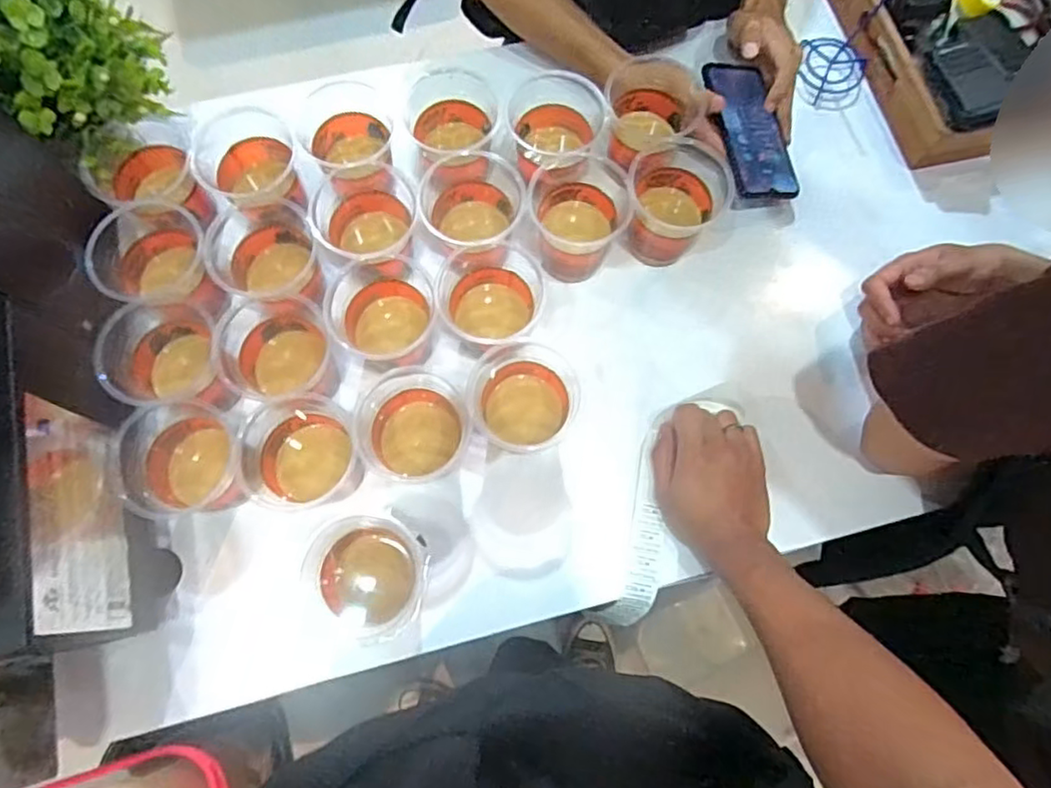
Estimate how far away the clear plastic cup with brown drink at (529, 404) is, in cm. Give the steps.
Opposite edges: (466, 392), (579, 392)
Actual span ~ 10.0 cm
Span in the image = 579 - 466 = 113 px
Focal length ~ 640 px
Distance from the camera = focal length * actual span / span in the image = 640 * 10.0 / 113 = 56.6 cm
